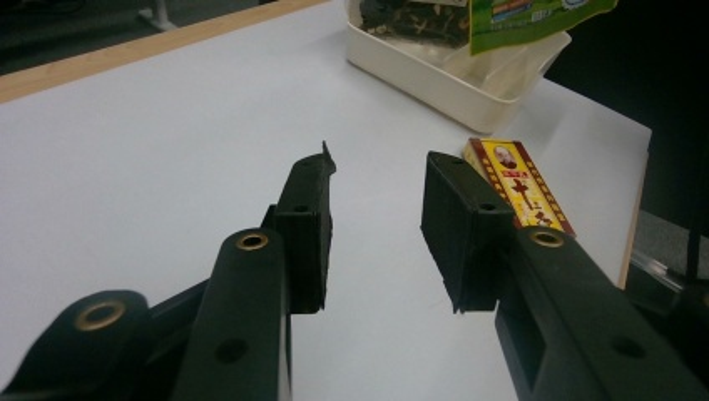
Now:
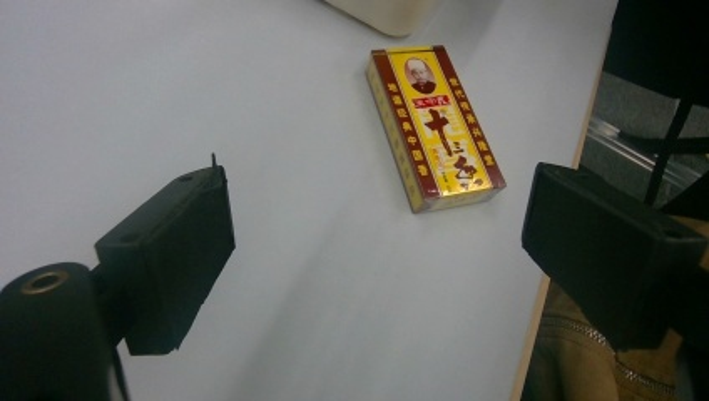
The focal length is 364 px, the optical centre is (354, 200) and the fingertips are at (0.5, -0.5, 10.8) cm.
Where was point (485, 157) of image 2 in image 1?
[558, 215]
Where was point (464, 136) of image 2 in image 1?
[540, 199]
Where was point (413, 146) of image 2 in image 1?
[504, 199]
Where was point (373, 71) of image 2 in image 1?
[470, 150]
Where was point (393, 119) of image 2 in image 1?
[488, 181]
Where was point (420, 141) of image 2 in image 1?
[509, 197]
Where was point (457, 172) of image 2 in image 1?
[537, 221]
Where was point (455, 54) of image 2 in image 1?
[529, 148]
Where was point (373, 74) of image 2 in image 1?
[470, 152]
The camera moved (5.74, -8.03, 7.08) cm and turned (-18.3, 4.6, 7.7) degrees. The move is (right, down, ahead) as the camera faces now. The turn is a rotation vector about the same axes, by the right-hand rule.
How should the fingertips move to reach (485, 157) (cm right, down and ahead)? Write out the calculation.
Match in image 1: (558, 215)
Lens distortion: small
With the camera's turn undone = (558, 215) rotated by (18.3, -4.6, -7.7) degrees = (522, 72)
Parallax in y = 72 - 157 = -85 px
Pixels from centre = 72 - 200 = -128 px
Depth = (focal length * move down - pixels from centre * move ahead) / parallax = (364 * (-8.03) - (-128) * 7.08) / (-85) = (-2922.92 - (-906.24)) / (-85) = -2016.68 / (-85) = 23.7 cm
Right of the camera = (x - centre x) * depth / focal length = (485 - 354) * 23.7 / 364 = 8.5 cm
Down from the camera = (y - centre y) * depth / focal length = (157 - 200) * 23.7 / 364 = -2.8 cm
Offset = (right, down, depth) - fingertips = (8.5, -2.8, 23.7) - (0.5, -0.5, 10.8) = (8.0, -2.3, 12.9) cm
Between the fingers? no
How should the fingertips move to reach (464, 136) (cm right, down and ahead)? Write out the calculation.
Match in image 1: (540, 199)
Lens distortion: small
With the camera's turn undone = (540, 199) rotated by (18.3, -4.6, -7.7) degrees = (505, 57)
Parallax in y = 57 - 136 = -79 px
Pixels from centre = 57 - 200 = -143 px
Depth = (focal length * move down - pixels from centre * move ahead) / parallax = (364 * (-8.03) - (-143) * 7.08) / (-79) = (-2922.92 - (-1012.44)) / (-79) = -1910.48 / (-79) = 24.2 cm
Right of the camera = (x - centre x) * depth / focal length = (464 - 354) * 24.2 / 364 = 7.3 cm
Down from the camera = (y - centre y) * depth / focal length = (136 - 200) * 24.2 / 364 = -4.3 cm
Offset = (right, down, depth) - fingertips = (7.3, -4.3, 24.2) - (0.5, -0.5, 10.8) = (6.8, -3.8, 13.4) cm
Between the fingers? no
